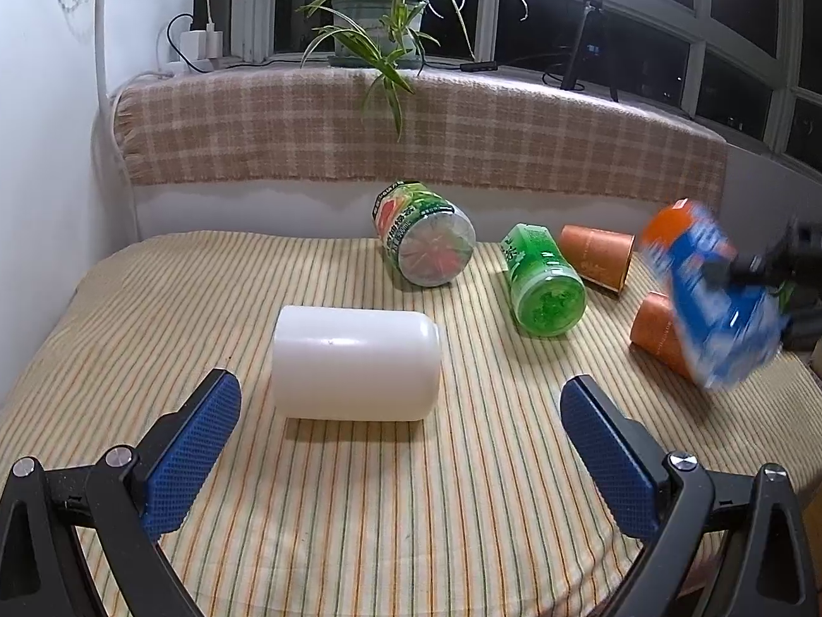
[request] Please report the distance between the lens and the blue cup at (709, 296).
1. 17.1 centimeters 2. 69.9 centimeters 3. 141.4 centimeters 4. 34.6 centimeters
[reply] 1
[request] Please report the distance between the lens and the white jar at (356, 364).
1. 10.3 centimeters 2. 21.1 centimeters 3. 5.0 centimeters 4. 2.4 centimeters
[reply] 2
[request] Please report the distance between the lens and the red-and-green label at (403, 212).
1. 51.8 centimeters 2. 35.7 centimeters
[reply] 2
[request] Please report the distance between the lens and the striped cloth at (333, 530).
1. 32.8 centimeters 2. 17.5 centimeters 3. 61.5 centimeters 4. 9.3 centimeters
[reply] 2
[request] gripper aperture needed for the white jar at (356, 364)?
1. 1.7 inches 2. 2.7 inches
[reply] 2
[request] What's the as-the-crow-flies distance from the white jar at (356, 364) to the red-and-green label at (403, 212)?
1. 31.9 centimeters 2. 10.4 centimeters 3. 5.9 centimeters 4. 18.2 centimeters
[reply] 4
